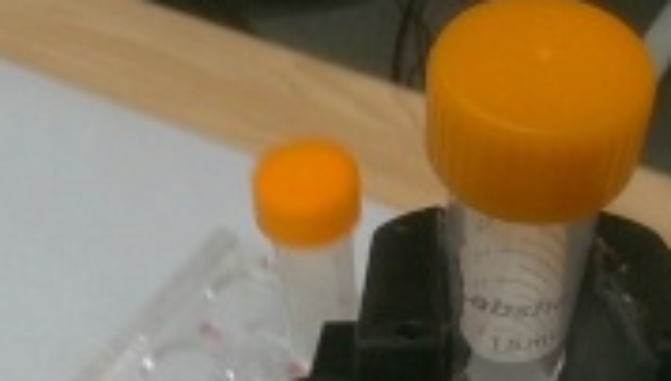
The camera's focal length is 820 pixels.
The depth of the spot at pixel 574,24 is 6.4 centimetres.
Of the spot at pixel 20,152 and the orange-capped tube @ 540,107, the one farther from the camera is the spot at pixel 20,152.
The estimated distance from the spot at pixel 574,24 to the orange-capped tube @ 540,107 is 1.0 centimetres.
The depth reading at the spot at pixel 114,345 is 19.0 centimetres.
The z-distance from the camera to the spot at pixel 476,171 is 6.1 centimetres.
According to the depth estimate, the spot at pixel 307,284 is 17.2 centimetres from the camera.
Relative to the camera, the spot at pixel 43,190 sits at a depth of 34.1 centimetres.
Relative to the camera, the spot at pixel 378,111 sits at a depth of 40.4 centimetres.
